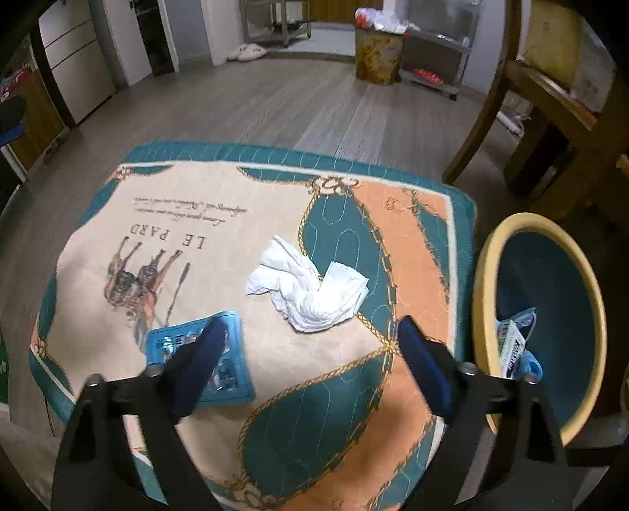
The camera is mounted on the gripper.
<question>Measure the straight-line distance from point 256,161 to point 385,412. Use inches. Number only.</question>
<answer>11.0</answer>
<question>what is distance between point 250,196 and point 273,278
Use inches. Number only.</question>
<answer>3.8</answer>
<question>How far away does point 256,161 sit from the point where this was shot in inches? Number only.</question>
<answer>10.3</answer>
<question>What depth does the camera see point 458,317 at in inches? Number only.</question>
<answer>6.7</answer>
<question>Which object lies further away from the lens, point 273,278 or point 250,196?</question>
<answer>point 250,196</answer>
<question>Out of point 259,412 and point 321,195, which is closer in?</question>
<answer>point 259,412</answer>
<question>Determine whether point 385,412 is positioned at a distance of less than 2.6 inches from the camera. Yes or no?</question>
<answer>no</answer>
